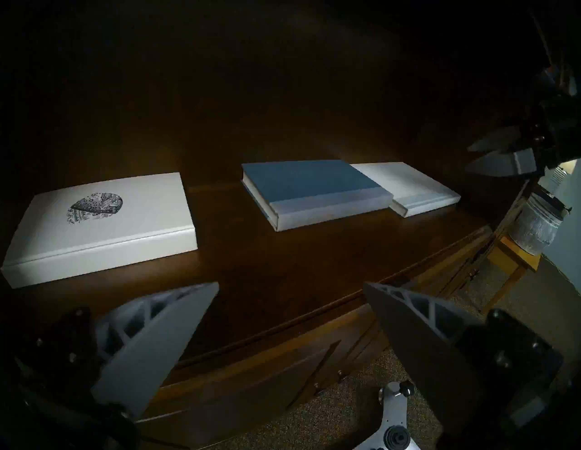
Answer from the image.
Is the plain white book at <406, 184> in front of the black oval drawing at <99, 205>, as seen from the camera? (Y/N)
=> N.
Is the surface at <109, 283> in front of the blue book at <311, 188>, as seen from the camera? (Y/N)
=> Y.
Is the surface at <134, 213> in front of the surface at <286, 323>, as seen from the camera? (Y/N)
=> N.
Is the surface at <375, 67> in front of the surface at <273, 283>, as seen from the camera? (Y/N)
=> N.
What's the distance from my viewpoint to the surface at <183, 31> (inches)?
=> 9.2 inches or so.
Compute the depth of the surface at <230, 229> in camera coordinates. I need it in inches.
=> About 11.8 inches from the camera.
